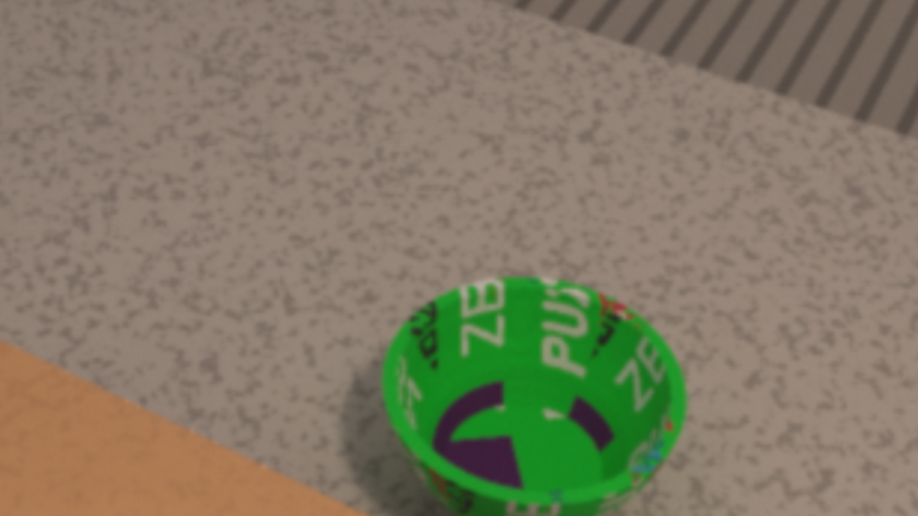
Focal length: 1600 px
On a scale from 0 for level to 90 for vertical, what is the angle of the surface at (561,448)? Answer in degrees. 0
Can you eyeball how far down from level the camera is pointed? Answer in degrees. 43
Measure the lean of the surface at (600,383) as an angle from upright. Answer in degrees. 26
